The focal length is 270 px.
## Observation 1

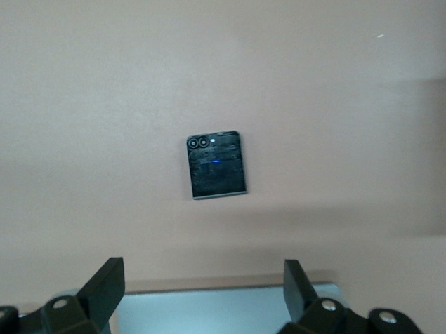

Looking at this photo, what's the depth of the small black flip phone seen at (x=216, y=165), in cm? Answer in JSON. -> {"value_cm": 35.6}
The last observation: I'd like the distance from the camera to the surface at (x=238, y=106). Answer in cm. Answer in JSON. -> {"value_cm": 36.0}
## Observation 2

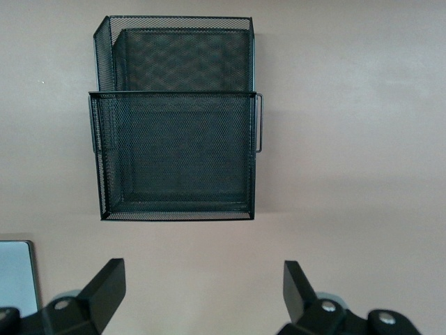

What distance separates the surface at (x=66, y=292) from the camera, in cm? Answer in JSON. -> {"value_cm": 61.4}
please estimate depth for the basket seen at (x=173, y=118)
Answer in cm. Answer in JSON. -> {"value_cm": 54.0}
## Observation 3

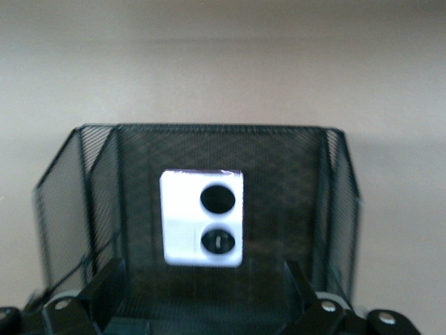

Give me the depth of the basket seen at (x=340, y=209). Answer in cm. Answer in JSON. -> {"value_cm": 23.9}
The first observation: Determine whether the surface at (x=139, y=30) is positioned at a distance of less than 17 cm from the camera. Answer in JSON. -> {"value": false}
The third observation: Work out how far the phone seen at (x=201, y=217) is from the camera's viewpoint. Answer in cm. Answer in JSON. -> {"value_cm": 30.5}
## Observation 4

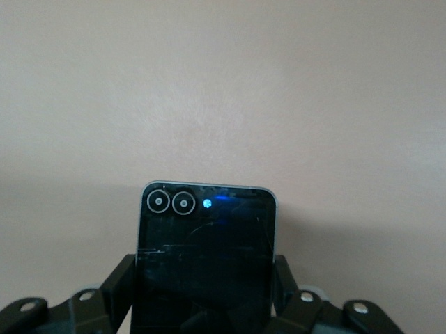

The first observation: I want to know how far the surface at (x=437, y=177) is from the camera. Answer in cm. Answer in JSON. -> {"value_cm": 36.6}
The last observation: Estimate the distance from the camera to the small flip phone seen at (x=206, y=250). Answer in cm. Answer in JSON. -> {"value_cm": 14.9}
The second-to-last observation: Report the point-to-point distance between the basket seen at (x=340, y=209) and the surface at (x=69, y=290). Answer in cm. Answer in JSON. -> {"value_cm": 25.2}
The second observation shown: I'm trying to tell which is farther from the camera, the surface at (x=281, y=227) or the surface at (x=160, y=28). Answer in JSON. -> {"value": "surface at (x=281, y=227)"}
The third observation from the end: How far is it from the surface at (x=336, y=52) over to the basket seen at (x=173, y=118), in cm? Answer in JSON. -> {"value_cm": 35.0}
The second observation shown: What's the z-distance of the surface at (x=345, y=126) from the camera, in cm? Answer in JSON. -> {"value_cm": 55.8}
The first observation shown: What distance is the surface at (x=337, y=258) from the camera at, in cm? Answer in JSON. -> {"value_cm": 37.0}
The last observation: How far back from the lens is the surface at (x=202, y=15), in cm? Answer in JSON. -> {"value_cm": 22.1}
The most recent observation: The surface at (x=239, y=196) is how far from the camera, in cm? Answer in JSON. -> {"value_cm": 14.9}
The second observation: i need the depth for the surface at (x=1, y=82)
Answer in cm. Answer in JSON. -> {"value_cm": 53.2}
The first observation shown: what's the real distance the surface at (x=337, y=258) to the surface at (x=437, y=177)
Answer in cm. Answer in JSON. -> {"value_cm": 17.7}
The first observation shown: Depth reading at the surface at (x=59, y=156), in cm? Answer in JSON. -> {"value_cm": 36.1}
